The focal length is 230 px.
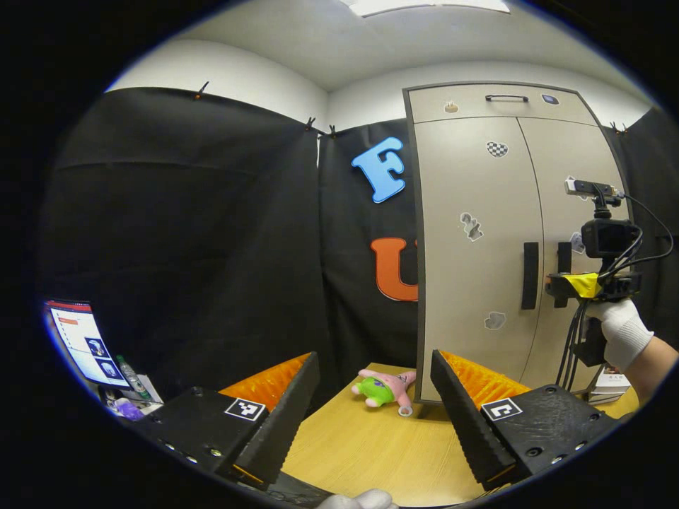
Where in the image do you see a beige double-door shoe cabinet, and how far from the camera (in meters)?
(482, 233), 0.361 meters

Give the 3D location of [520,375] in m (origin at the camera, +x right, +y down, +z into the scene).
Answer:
(0.386, 0.315, 0.311)

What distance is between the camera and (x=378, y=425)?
0.48 meters

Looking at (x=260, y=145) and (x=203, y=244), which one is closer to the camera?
(x=203, y=244)

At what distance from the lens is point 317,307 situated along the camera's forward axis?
3.220 feet

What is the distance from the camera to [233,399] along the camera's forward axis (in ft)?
0.24

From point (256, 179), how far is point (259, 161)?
0.09m

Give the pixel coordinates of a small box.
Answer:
[611, 382]

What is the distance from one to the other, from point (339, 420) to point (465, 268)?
0.63m

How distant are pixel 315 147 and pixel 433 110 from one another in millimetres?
729

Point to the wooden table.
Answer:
(369, 452)

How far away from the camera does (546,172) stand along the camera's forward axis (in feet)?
0.91

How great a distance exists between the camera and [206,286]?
650 millimetres

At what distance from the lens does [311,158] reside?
3.236 feet

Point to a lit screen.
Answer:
[83, 343]

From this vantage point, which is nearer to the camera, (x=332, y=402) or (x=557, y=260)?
(x=557, y=260)

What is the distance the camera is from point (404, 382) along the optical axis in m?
0.64

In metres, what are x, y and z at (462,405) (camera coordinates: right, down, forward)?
(0.051, 0.079, 0.070)

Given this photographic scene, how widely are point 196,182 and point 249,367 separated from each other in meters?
0.76

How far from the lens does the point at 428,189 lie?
1.341 feet

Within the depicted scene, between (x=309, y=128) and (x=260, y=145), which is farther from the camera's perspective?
(x=309, y=128)
